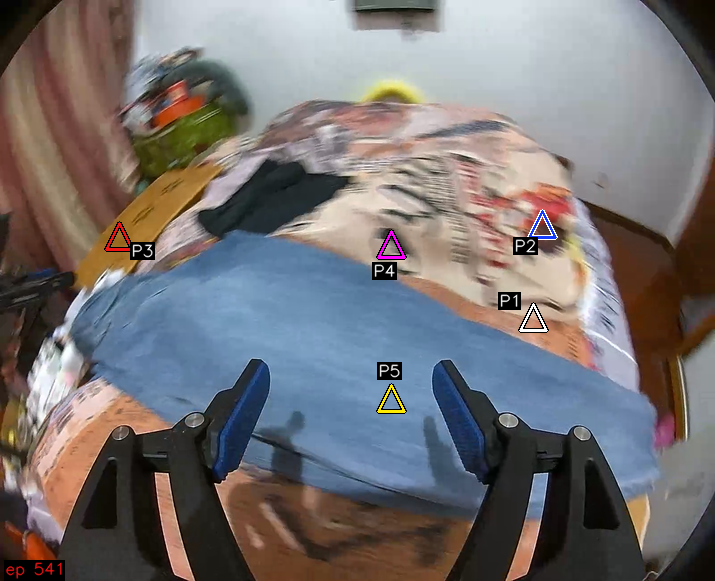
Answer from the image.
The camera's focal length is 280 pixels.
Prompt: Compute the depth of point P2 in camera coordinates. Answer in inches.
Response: 13.4

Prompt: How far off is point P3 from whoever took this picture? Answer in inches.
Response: 22.3

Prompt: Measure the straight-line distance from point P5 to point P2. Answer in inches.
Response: 14.3

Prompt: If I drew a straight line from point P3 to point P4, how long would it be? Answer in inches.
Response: 29.6

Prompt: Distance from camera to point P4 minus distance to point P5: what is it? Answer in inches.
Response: 5.5

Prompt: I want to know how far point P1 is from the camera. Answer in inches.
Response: 10.5

